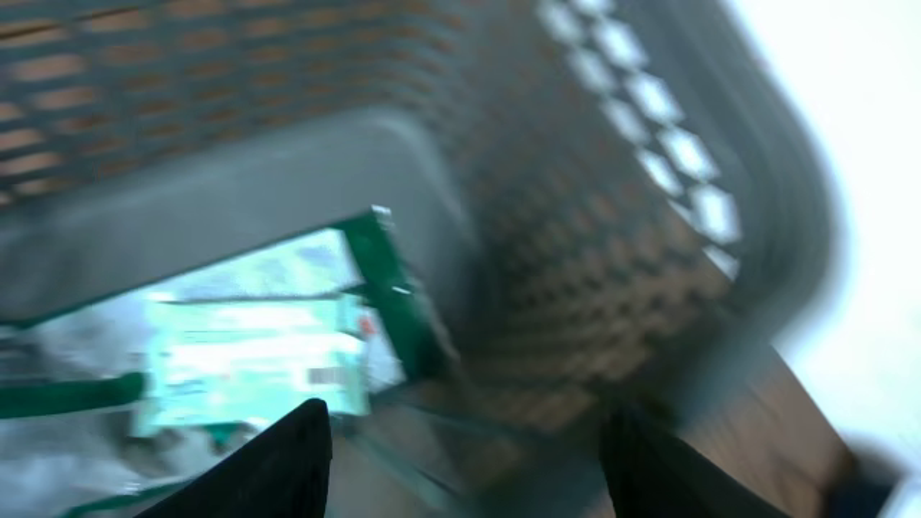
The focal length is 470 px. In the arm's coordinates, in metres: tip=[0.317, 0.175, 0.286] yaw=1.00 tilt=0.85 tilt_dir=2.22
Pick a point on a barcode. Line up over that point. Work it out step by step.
Barcode: at (331, 374)
Where the gripper would land: (322, 418)
Error right in the picture ≈ 0.000 m
Error up in the picture ≈ 0.029 m
Picture right, in the arm's axes = (cos(yaw), sin(yaw)) = (cos(1.00), sin(1.00)) = (0.540, 0.841)
Picture up, in the arm's axes = (-sin(yaw), cos(yaw)) = (-0.841, 0.540)
Move = error right * picture right + error up * picture up = 0.000 * (0.540, 0.841) + 0.029 * (-0.841, 0.540) = (-0.024, 0.016) m
Target = tip + move = (0.317, 0.175) + (-0.024, 0.016) = (0.293, 0.191) m
Length of the move = sqrt((-0.024)^2 + 0.016^2) = 0.029 m
Already lined up (within 0.02 m)? 0.029 >= 0.02, so no
